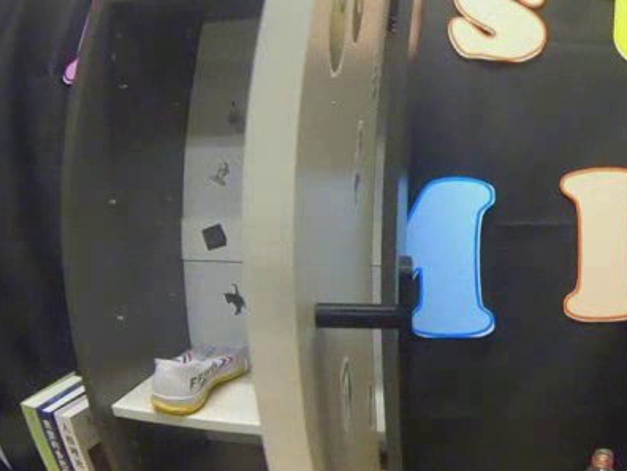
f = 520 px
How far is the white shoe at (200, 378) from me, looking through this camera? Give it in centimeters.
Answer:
29.8cm
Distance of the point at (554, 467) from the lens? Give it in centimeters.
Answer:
45.0cm
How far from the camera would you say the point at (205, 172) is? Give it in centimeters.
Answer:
41.5cm
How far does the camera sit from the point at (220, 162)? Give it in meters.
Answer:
0.414m
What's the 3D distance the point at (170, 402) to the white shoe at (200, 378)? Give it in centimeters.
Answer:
2.7cm
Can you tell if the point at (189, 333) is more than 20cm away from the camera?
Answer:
yep
